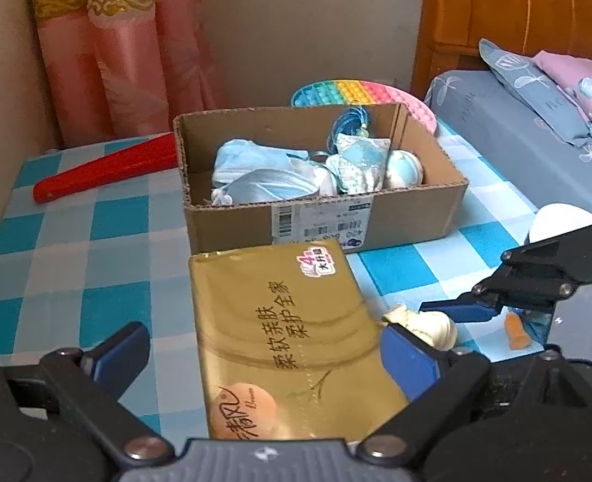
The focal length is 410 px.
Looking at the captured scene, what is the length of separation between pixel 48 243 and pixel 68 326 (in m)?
0.103

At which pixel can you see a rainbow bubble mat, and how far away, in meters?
(358, 94), 0.554 meters

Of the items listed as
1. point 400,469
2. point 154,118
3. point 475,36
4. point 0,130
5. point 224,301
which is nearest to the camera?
point 400,469

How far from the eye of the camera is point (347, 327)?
20.7 centimetres

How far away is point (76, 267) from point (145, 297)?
7.5cm

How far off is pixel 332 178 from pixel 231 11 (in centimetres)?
87.5

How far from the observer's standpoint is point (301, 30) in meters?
1.064

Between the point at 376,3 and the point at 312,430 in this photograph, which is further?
the point at 376,3

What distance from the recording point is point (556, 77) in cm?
83.6

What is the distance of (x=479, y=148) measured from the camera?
0.919 meters

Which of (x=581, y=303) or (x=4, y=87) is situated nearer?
(x=581, y=303)

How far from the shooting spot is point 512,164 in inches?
32.26

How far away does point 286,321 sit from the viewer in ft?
0.678

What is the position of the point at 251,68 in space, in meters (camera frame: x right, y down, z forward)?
(-0.124, -0.498, 1.100)

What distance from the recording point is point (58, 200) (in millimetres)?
367

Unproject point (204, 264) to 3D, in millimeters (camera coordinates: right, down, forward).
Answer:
(-54, 14, 234)

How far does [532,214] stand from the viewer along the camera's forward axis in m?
0.390

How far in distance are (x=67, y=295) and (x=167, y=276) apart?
0.084m
